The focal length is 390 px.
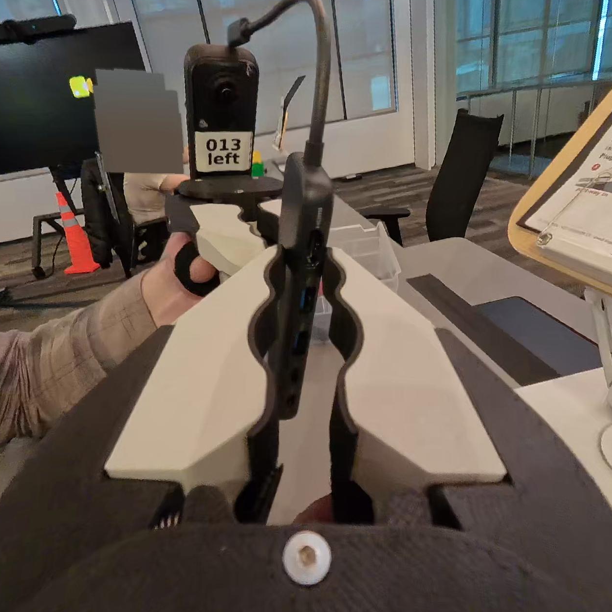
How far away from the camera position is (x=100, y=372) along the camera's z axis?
368 mm

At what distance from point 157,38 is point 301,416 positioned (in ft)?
17.112

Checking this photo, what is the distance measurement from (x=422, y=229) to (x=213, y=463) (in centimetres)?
330.9

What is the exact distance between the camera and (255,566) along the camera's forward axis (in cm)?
5.0

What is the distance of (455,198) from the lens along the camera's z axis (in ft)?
4.100

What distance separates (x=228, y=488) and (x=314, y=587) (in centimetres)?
2.7

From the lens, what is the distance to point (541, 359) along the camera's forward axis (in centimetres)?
45.4

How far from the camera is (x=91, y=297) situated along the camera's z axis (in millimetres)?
2954

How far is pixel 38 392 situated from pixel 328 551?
45.0cm

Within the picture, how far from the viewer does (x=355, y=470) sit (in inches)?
2.92

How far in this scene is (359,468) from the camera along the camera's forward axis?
0.073 m

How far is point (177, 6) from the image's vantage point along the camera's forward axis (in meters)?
4.185

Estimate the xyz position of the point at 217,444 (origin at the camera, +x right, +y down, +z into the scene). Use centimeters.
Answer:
(-1.5, 2.4, 6.8)

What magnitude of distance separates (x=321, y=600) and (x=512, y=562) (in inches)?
0.97

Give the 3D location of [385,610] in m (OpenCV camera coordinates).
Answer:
(0.009, 0.035, 0.047)

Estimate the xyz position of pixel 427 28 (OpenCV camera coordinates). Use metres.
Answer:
(1.407, -3.211, 4.410)

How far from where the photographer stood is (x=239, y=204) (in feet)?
0.813
